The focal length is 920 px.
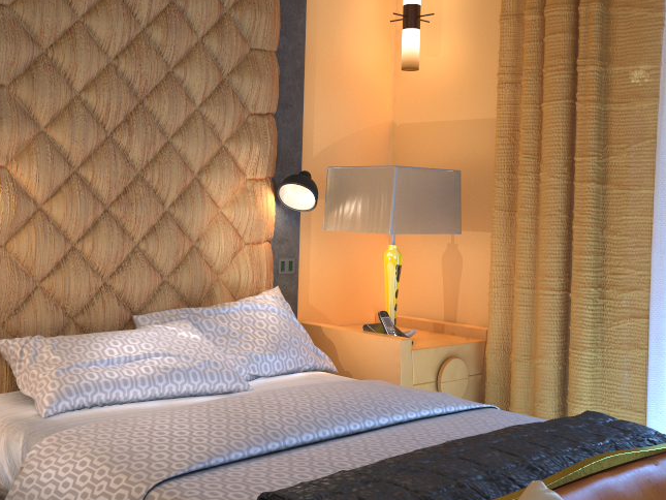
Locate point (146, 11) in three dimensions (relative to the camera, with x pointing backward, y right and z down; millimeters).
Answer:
(-3638, -757, -967)

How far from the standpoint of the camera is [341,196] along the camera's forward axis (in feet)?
13.8

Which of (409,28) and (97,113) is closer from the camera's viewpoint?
(97,113)

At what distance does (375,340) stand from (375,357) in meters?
0.08

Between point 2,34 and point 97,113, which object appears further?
point 97,113

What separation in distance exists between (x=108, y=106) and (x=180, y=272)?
0.77 m

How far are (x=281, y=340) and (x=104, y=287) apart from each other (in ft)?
2.51

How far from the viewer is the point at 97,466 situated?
2459 millimetres

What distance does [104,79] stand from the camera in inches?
139

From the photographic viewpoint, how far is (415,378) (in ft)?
13.2

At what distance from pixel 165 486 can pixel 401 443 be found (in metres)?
0.74

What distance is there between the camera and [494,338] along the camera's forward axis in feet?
13.9

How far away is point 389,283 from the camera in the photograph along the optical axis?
14.0 ft

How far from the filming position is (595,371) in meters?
3.93

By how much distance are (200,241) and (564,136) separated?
1610 mm

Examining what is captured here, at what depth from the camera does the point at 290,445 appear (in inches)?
105

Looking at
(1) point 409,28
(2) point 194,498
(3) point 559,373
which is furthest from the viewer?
(1) point 409,28

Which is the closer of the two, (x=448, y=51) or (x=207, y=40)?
(x=207, y=40)

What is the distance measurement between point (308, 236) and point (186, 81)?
3.48ft

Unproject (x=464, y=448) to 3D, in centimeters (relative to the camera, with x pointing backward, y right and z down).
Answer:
(-250, 35, 53)

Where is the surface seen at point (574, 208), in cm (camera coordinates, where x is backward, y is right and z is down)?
(-393, 101, -18)

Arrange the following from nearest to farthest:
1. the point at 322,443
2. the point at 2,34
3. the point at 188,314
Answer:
the point at 322,443 → the point at 2,34 → the point at 188,314

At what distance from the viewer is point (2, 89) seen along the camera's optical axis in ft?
10.6
